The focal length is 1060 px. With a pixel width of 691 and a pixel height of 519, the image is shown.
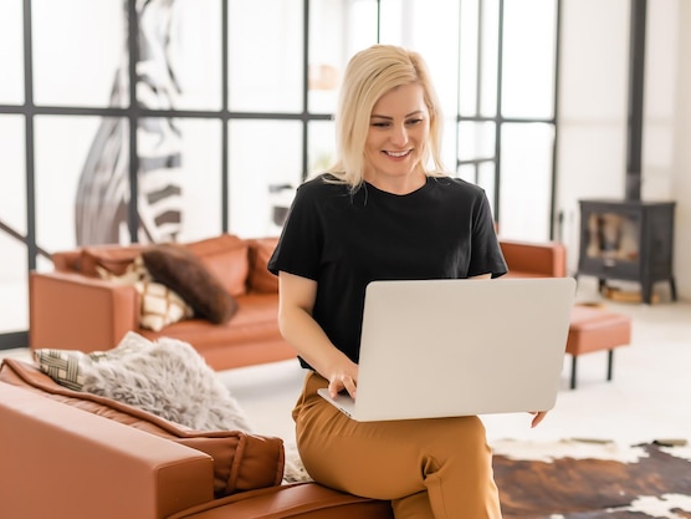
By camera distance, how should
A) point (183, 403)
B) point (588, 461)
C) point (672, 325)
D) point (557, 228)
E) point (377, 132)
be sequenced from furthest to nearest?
point (557, 228) → point (672, 325) → point (588, 461) → point (183, 403) → point (377, 132)

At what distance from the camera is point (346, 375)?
2156 millimetres

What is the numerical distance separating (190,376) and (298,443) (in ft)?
1.98

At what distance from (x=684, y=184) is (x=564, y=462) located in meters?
4.85

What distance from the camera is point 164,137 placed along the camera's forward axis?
6.98 metres

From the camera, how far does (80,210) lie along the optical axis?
6.60 metres

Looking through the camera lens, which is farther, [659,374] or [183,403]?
[659,374]

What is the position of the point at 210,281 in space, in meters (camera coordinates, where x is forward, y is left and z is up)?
(5.20, 0.66, -0.11)

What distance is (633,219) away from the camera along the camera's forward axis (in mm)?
8334

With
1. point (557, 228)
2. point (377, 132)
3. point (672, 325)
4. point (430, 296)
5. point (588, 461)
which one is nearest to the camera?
point (430, 296)

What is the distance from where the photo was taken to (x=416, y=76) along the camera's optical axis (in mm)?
2309

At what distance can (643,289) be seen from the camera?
8.24 metres

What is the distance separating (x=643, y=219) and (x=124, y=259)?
442 centimetres

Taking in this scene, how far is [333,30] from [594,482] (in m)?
4.72

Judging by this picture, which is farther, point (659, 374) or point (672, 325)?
point (672, 325)

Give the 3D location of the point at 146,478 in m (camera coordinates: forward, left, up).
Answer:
(1.92, 0.36, -0.39)

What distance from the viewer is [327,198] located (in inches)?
92.8

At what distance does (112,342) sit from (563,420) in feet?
6.81

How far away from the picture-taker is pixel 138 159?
685cm

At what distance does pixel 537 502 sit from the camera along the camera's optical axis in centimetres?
374

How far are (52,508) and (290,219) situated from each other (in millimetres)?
790

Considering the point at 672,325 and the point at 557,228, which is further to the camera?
the point at 557,228

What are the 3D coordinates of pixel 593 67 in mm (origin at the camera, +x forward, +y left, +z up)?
(9070, -2117, 1634)
